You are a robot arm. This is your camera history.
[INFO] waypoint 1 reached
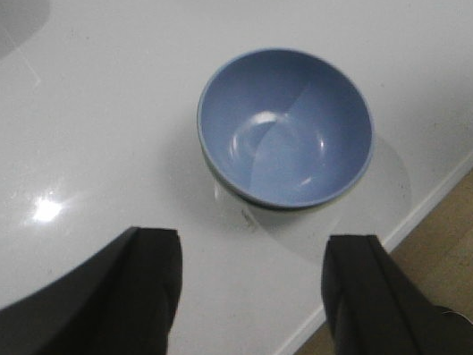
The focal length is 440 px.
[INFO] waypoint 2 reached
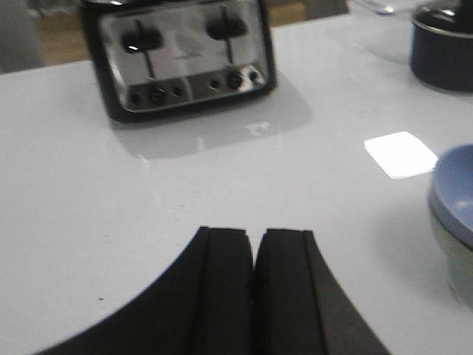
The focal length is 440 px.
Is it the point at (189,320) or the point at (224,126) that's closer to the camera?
the point at (189,320)
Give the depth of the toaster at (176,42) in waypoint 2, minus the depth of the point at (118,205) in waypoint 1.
21.6 centimetres
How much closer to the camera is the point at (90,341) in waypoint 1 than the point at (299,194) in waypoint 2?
41.8 centimetres
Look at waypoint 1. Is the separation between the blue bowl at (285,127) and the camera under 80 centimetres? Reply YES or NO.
YES
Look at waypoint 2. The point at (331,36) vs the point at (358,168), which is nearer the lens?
the point at (358,168)
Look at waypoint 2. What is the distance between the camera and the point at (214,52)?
61.7 centimetres
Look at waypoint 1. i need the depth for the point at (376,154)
38.7 centimetres
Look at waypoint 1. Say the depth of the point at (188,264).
35.9 centimetres
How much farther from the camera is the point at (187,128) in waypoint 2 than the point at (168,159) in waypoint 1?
24.5 centimetres
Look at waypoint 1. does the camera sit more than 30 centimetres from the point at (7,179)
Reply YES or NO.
YES
